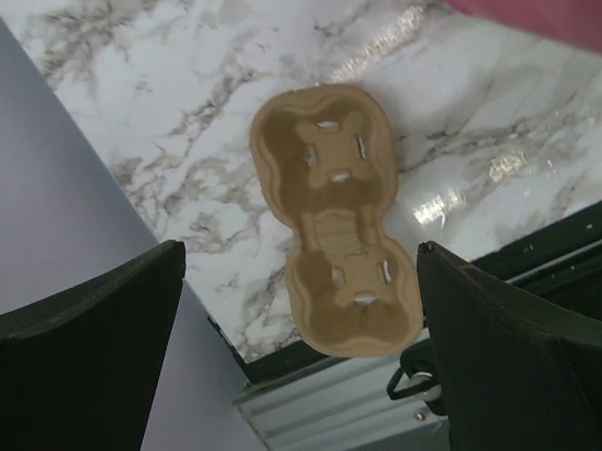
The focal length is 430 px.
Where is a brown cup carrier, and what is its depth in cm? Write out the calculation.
Location: (321, 141)
Edges: (312, 89), (359, 355)
Size in pixels = √((359 - 312)² + (355 - 89)²) = 270 px
Real size ≈ 21.2 cm
Distance = focal length · real size / size in pixels = 430 · 21.2 / 270 = 33.8 cm
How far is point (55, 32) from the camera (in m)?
0.391
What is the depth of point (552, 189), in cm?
31.2
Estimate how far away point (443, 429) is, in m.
0.396
